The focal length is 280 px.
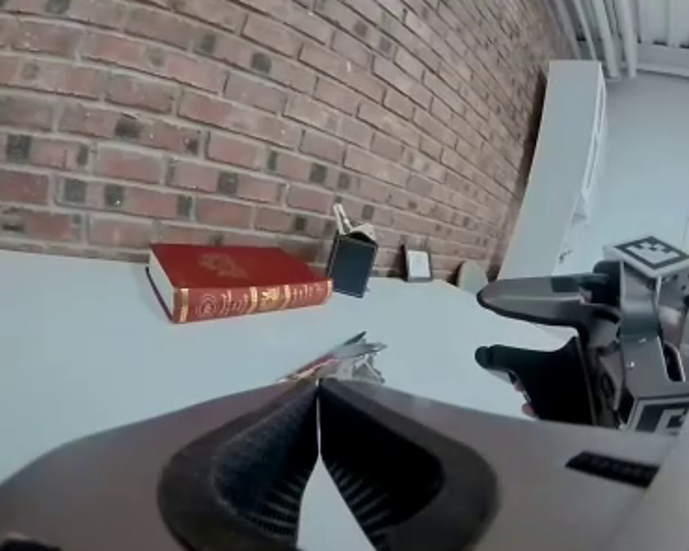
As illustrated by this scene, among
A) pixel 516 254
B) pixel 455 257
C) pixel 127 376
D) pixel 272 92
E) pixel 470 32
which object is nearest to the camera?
pixel 127 376

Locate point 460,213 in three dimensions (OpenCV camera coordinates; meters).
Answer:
(0.433, -0.223, 0.995)

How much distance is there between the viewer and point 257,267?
439 millimetres

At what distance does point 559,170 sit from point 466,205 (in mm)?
554

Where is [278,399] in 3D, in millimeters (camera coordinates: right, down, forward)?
(-22, 44, 93)

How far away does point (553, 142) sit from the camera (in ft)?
3.502

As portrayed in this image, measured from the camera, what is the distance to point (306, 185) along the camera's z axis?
22.33 inches

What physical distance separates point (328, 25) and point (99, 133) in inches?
18.96

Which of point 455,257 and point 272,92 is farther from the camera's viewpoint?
point 455,257

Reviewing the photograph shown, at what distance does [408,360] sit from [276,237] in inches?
13.93

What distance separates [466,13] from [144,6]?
0.922 metres

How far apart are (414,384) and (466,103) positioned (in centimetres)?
88.8

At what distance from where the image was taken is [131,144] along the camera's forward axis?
338 millimetres

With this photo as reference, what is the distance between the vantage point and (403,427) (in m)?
0.076

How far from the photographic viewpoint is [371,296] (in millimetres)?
617

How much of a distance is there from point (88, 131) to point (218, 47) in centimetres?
25.6

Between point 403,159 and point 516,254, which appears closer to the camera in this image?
point 403,159

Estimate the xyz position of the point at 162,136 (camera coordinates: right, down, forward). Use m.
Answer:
(-0.291, -0.222, 0.364)

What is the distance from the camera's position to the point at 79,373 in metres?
0.180

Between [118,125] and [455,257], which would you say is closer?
[118,125]

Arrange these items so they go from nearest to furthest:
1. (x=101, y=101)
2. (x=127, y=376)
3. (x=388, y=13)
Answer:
(x=127, y=376) < (x=101, y=101) < (x=388, y=13)

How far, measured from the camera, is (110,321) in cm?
25.7

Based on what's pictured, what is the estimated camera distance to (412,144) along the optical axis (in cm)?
71.4
